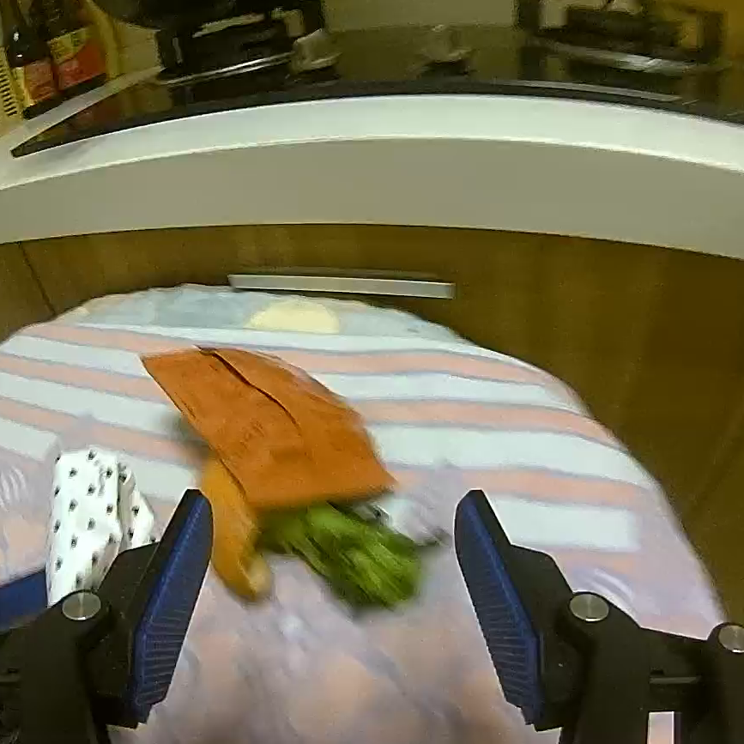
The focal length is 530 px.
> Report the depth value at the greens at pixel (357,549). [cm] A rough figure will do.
Roughly 18 cm
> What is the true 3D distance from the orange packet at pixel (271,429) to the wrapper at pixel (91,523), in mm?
Roughly 79 mm
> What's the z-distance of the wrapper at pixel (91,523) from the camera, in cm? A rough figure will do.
Roughly 18 cm
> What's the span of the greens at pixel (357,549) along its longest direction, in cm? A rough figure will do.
Roughly 6 cm
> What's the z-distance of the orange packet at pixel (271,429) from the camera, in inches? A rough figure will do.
Roughly 7 in
